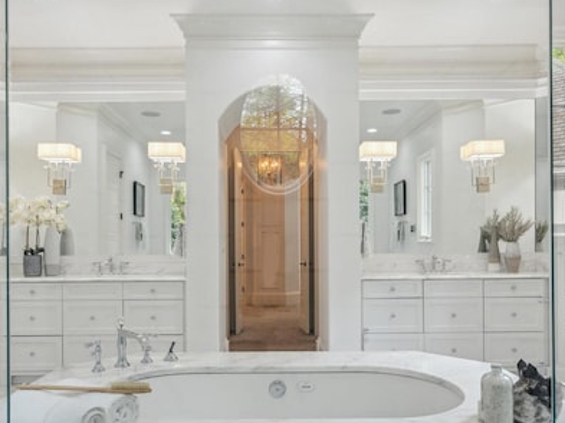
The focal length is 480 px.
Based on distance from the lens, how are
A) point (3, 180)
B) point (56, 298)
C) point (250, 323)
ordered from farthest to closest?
point (250, 323)
point (56, 298)
point (3, 180)

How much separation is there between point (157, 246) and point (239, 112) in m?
0.82

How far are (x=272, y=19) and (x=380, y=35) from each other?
0.65 m

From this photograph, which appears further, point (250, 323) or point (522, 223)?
point (250, 323)

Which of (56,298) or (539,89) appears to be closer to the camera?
(539,89)

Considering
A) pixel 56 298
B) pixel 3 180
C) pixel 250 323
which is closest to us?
pixel 3 180

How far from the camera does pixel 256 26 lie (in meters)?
2.50

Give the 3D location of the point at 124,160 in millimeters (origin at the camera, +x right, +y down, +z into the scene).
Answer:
(-831, -264, 2533)

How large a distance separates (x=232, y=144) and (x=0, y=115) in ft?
3.86

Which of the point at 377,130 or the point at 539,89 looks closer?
the point at 539,89

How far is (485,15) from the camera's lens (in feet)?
7.77

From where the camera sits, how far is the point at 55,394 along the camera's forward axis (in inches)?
57.1

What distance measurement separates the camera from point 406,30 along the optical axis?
274 cm

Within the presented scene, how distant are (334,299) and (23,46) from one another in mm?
1863

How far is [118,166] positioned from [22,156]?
58 centimetres

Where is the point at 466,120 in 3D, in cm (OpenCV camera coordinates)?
(96, -47, 256)

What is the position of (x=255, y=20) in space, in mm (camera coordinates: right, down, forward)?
(-140, -956, 2497)

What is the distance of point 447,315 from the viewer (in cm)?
235

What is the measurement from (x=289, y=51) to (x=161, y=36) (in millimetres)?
698

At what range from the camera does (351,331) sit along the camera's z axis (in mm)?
2573

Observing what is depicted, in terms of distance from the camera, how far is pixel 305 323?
8.21 feet

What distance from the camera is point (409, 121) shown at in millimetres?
2801

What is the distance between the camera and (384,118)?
2.79 meters
